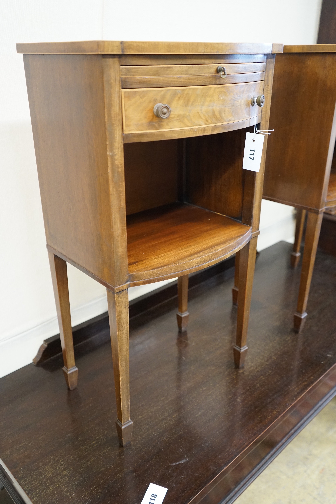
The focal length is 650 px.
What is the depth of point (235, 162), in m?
1.324
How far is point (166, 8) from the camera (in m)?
1.477
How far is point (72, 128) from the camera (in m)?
1.072
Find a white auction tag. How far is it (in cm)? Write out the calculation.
Position in the image: (253, 151)
Endpoints: (251, 170), (255, 133)
Span in the image = sqrt((255 - 251)^2 + (170 - 133)^2) = 37 px
Actual span ≈ 7.1 cm
Depth = focal length * actual span / span in the image = 650 * 7.1 / 37 = 124.7 cm
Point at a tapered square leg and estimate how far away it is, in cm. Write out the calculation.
Position in the image: (120, 360)
Endpoints: (117, 293), (125, 444)
Span in the image = sqrt((125 - 117)^2 + (444 - 293)^2) = 151 px
Actual span ≈ 26.7 cm
Depth = focal length * actual span / span in the image = 650 * 26.7 / 151 = 114.9 cm
